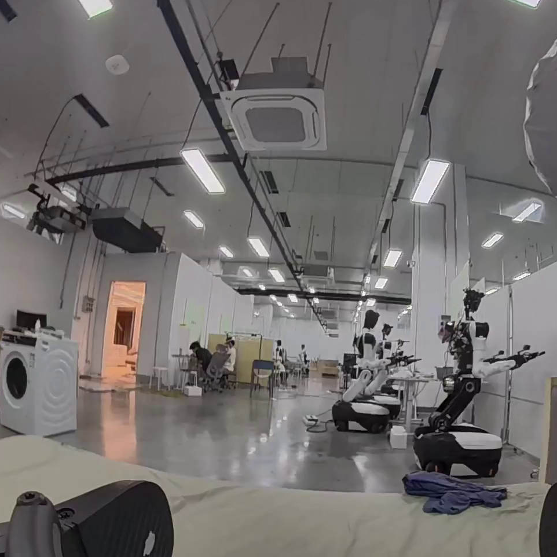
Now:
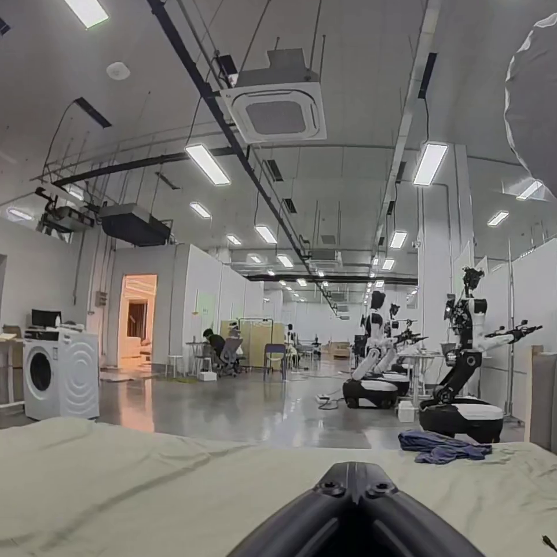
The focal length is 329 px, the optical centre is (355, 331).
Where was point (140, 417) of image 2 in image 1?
[122, 431]
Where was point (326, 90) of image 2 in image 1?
[329, 99]
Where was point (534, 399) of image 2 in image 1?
[552, 434]
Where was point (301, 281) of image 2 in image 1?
[292, 296]
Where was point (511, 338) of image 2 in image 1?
[513, 364]
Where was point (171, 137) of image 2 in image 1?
[167, 140]
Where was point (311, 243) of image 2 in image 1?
[303, 258]
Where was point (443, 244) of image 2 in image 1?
[439, 264]
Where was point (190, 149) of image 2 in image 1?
[186, 153]
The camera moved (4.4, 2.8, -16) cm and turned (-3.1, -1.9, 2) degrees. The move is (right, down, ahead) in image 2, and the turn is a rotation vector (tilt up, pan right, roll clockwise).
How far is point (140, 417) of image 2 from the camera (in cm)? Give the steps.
Match in image 1: (122, 431)
Lens distortion: too large to triangulate
Depth by eye: about 307.5 cm
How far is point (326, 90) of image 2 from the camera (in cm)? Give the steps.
Match in image 1: (329, 99)
Lens distortion: too large to triangulate
Depth by eye: about 492.2 cm
